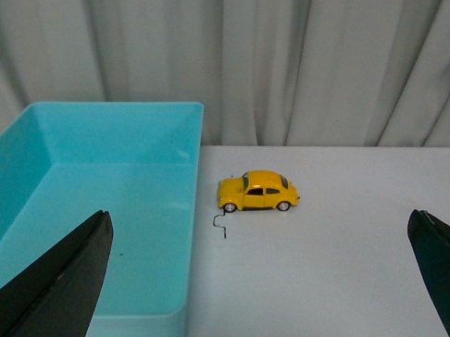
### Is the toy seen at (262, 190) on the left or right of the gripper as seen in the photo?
right

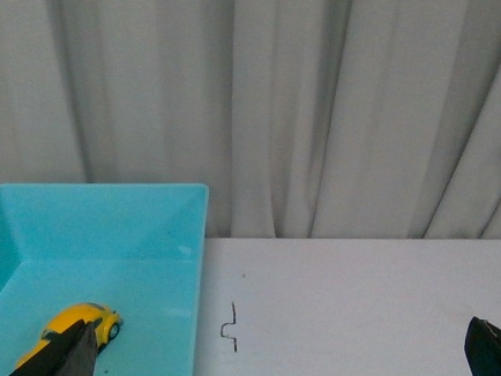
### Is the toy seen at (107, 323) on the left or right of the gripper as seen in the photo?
left

